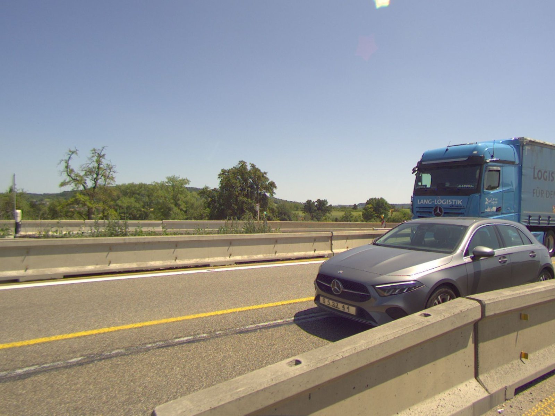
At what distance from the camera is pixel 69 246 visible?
7315mm

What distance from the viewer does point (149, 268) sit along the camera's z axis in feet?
26.6

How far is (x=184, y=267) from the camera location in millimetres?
8396

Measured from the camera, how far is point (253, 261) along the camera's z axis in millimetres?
9512

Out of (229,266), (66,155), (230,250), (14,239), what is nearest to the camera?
(14,239)

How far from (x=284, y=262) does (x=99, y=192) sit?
37.1 meters

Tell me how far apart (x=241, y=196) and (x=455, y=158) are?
4766 cm

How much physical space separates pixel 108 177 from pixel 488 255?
44.1 metres

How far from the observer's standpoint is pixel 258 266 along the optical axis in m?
8.77

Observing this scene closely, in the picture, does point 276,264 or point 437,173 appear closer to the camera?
point 276,264

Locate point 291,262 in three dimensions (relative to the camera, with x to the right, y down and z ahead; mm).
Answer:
(374, 1452, 9445)

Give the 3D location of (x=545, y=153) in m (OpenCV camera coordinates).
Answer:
(9.79, -1.90, 12.42)

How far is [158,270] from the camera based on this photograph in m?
7.86

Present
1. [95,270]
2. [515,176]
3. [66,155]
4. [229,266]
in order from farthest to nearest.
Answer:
[66,155], [515,176], [229,266], [95,270]

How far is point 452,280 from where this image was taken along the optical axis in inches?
164

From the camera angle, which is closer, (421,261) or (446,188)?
(421,261)

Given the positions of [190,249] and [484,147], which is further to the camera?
[484,147]

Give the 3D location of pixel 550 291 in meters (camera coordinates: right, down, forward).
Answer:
(2.67, 0.78, 3.32)

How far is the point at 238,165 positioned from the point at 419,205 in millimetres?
49527

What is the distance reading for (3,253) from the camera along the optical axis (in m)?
6.68

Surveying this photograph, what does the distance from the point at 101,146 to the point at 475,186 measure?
42.2 metres

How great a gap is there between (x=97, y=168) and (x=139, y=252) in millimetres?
38574

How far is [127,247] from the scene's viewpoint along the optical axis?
7.93m
